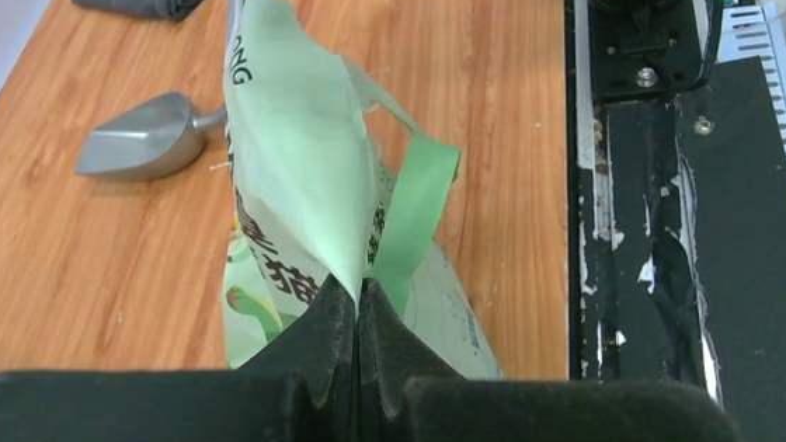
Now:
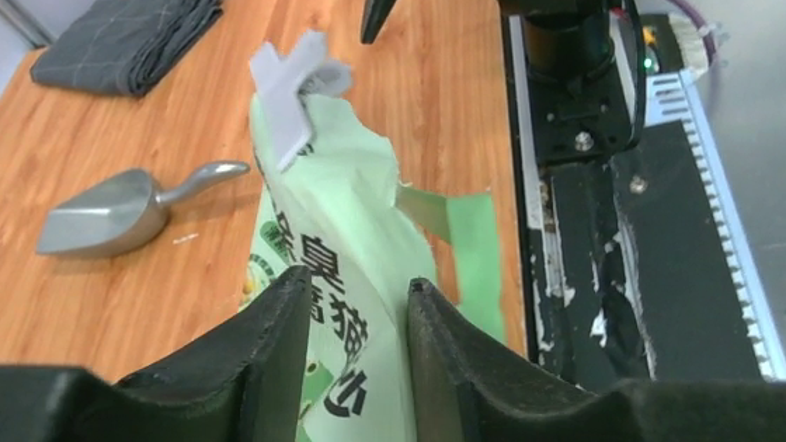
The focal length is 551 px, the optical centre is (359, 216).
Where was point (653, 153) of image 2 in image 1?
[724, 92]
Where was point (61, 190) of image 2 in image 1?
[100, 112]
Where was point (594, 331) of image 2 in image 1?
[642, 277]
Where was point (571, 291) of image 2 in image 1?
[620, 235]
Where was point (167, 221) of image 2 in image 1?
[204, 146]
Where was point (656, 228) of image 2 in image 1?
[719, 172]
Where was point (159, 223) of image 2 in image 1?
[195, 149]
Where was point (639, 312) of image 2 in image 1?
[693, 259]
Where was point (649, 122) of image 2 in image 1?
[722, 59]
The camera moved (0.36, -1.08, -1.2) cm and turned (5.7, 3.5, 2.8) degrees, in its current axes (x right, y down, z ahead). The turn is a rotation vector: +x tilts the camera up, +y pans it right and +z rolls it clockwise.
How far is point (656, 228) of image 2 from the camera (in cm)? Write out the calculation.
In image 1: (719, 172)
Lens distortion: small
Corrected for the turn = (719, 172) rotated by (-5.7, -3.5, -2.8) degrees = (670, 211)
Shift in y = 211 - 228 = -17 px
Pixels from centre = 211 - 216 = -5 px
Depth = (focal length · move down - pixels from centre · move ahead) / shift = (551 · (-1.08) - (-5) · (-1.2)) / (-17) = (-595.08 - 6) / (-17) = -601.08 / (-17) = 35.4 cm
